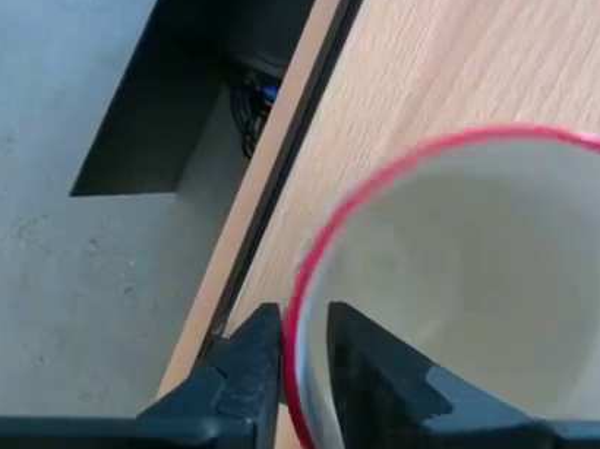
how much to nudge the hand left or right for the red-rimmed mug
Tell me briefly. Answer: Something like 8.3 cm right.
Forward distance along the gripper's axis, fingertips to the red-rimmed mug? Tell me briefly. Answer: 2.8 cm or so.
